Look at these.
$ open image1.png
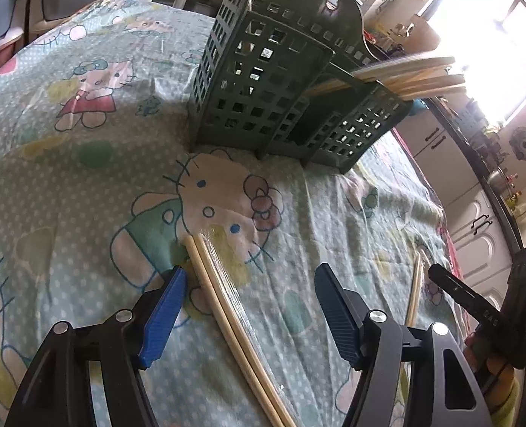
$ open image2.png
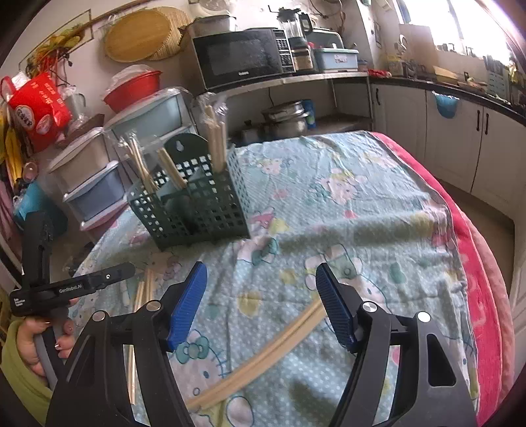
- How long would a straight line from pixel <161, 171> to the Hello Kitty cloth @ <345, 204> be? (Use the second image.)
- 308mm.
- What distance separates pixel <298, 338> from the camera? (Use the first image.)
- 124mm.
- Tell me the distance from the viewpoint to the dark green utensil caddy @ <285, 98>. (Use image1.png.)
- 147mm.
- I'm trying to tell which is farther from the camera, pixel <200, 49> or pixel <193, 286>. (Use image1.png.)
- Pixel <200, 49>.
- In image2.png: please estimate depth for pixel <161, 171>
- 310mm.
